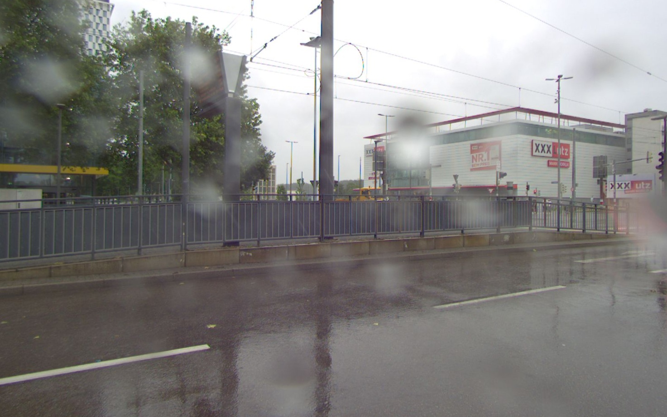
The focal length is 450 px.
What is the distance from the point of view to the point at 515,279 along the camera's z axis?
13.1m

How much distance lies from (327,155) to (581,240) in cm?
876

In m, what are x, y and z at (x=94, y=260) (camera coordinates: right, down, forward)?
(-3.72, 0.79, 6.83)

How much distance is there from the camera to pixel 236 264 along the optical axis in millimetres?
7960

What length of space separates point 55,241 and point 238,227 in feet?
9.72

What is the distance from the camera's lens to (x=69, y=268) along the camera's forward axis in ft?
21.8

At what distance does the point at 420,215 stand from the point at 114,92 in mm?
32002

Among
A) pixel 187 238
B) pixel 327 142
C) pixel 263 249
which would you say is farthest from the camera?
pixel 327 142

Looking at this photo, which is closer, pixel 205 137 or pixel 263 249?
pixel 263 249

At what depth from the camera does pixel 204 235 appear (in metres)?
7.94

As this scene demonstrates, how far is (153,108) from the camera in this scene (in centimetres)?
3369

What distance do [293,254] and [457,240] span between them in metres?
4.64

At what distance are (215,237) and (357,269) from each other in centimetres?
305

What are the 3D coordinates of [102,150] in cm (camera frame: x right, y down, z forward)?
(-1874, -449, 3523)

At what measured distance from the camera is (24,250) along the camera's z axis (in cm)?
641

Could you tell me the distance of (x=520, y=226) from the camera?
1304 centimetres

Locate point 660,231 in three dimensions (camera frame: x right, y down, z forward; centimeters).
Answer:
(1247, 83, 1764)

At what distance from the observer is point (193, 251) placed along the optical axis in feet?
25.2

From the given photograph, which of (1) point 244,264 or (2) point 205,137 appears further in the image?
(2) point 205,137

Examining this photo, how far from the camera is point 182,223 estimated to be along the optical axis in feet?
25.1

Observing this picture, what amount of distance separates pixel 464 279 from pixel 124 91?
33.0 metres

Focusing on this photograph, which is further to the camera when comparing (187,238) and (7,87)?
(7,87)

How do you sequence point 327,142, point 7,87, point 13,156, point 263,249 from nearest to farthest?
1. point 263,249
2. point 327,142
3. point 7,87
4. point 13,156
